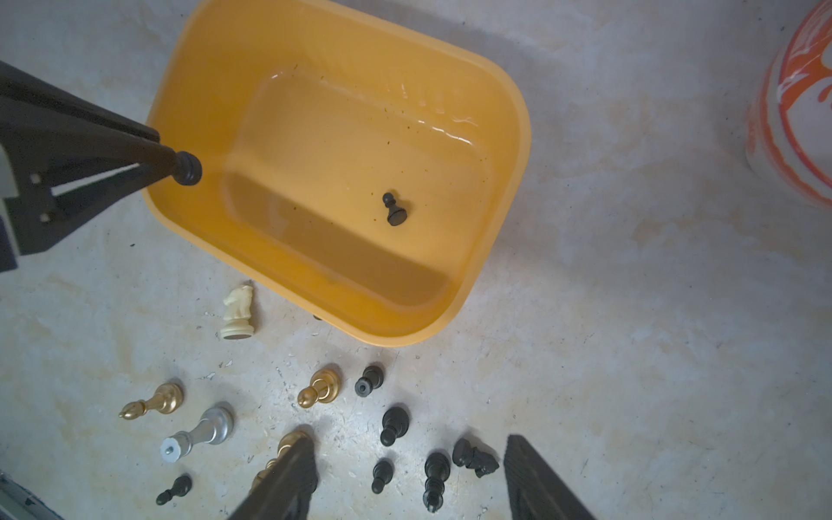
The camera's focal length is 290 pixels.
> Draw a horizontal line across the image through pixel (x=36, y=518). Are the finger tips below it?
no
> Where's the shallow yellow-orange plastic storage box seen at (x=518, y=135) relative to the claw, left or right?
right
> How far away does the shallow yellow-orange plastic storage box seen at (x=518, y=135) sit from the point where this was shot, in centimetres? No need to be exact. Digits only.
16
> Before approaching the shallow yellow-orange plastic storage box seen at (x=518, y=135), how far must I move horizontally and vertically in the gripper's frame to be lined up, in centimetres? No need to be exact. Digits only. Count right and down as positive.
(6, -8)
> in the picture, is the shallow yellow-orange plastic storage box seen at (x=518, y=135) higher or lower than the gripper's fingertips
higher
